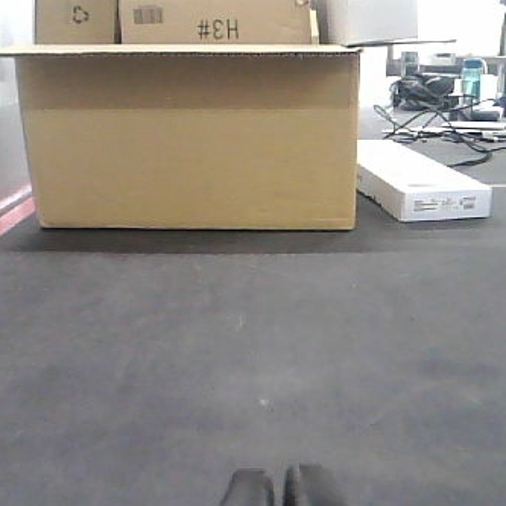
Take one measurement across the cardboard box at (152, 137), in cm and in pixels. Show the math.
Actual span ≈ 44.3 cm
Edge pixels: (26, 137), (354, 137)
Apparent span = 354 − 26 = 328 px
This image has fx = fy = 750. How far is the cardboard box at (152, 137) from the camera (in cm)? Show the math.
Distance from the camera = focal length × actual span ÷ apparent span = 750 × 44.3 ÷ 328 = 101.3 cm
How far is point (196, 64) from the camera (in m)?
0.967
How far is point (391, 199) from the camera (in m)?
1.160
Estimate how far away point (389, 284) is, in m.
0.835
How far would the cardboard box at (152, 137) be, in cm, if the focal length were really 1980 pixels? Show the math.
Distance from the camera = focal length × actual span ÷ apparent span = 1980 × 44.3 ÷ 328 = 267.4 cm
